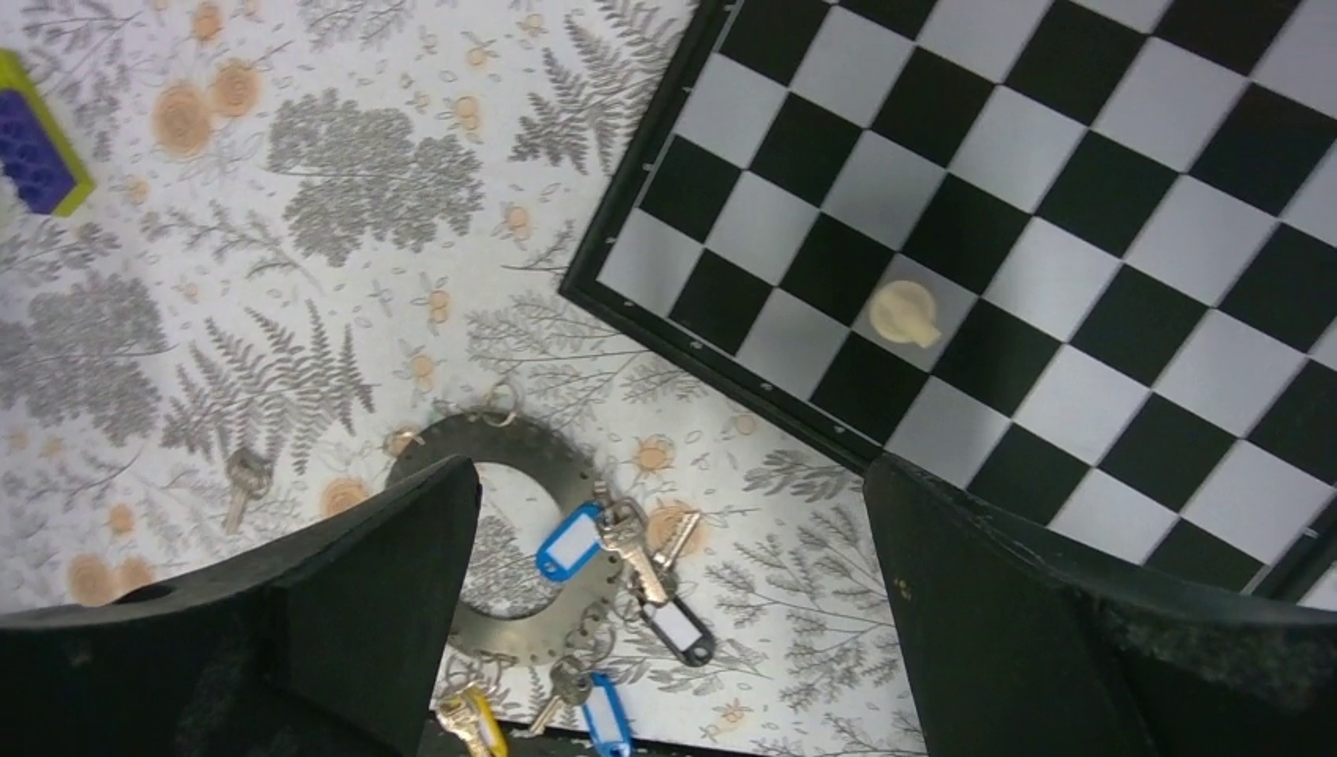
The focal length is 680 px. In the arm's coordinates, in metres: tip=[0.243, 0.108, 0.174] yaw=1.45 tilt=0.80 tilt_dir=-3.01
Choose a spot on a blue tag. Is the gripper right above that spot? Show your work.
Blue tag: pixel (568, 548)
Where the gripper would land: (764, 391)
Offset right in the image ≈ -0.101 m
Offset up in the image ≈ -0.084 m
Image right, in the arm's axes = (cos(yaw), sin(yaw)) = (cos(1.45), sin(1.45)) = (0.121, 0.993)
Image up, in the arm's axes = (-sin(yaw), cos(yaw)) = (-0.993, 0.121)
Move = offset right · image right + offset up · image up = -0.101 · (0.121, 0.993) + (-0.084) · (-0.993, 0.121) = (0.071, -0.110) m
Target = tip + move = (0.243, 0.108) + (0.071, -0.110) = (0.314, -0.002) m
Distance to move = √(0.071² + (-0.110)²) = 0.131 m
Lined up (within 0.02 m)? 0.131 ≥ 0.02, so no
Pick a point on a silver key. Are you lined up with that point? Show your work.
Silver key: pixel (248, 466)
Where the gripper would land: (764, 391)
Offset right in the image ≈ -0.305 m
Offset up in the image ≈ -0.053 m
Image right, in the arm's axes = (cos(yaw), sin(yaw)) = (cos(1.45), sin(1.45)) = (0.121, 0.993)
Image up, in the arm's axes = (-sin(yaw), cos(yaw)) = (-0.993, 0.121)
Move = offset right · image right + offset up · image up = -0.305 · (0.121, 0.993) + (-0.053) · (-0.993, 0.121) = (0.016, -0.309) m
Target = tip + move = (0.243, 0.108) + (0.016, -0.309) = (0.259, -0.201) m
Distance to move = √(0.016² + (-0.309)²) = 0.309 m
Lined up (within 0.02 m)? 0.309 ≥ 0.02, so no
